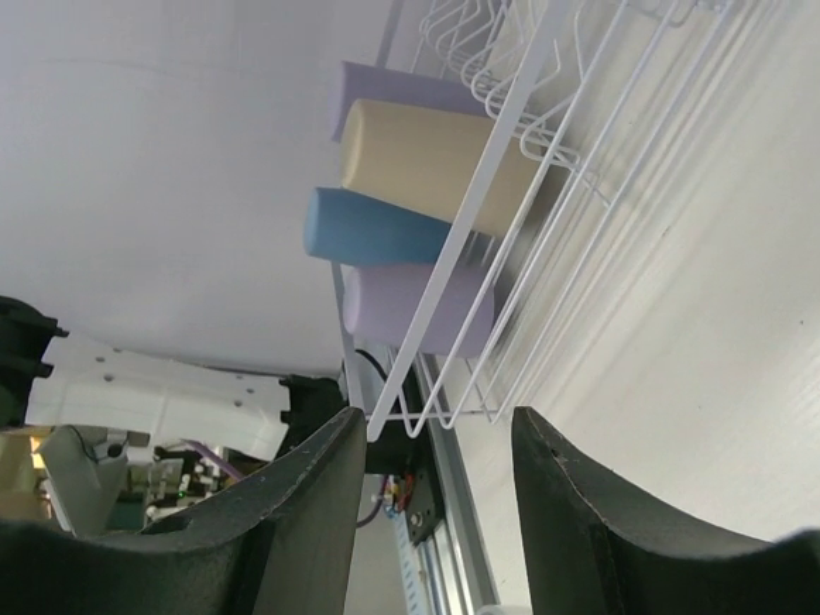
For alignment with the dish rack at column 597, row 83, would you move the gripper left or right?
[A] right
[B] left
=> A
How far forward of the tool tip is the beige cup at column 410, row 155, along the tool axis?
[A] 25cm
[B] 16cm
=> A
I need the approach-axis distance from the fingertips to the dish rack at column 597, row 83.
[A] 56cm
[B] 30cm
=> B
The gripper needs to line up with the beige cup at column 410, row 155; what side-to-side move does that take?
[A] left 2cm
[B] right 2cm
=> A
In a straight line, how far is the blue cup at column 353, row 229 from the fingertips?
[A] 35cm
[B] 21cm
=> A
